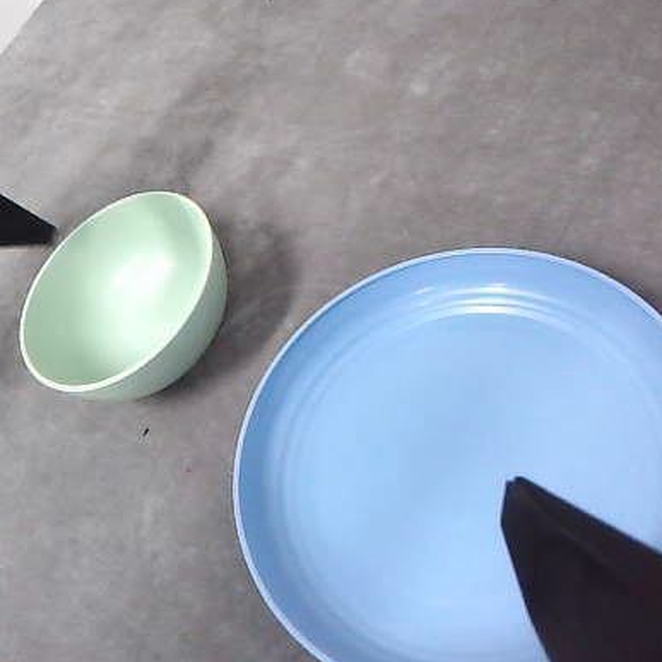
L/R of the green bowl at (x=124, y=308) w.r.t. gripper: left
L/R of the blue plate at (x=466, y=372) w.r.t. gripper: right
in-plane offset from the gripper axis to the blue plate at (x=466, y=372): 11 cm right, then 8 cm down
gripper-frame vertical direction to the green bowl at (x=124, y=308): down
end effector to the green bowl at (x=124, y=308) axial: 37 cm
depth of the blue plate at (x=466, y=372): 36 cm
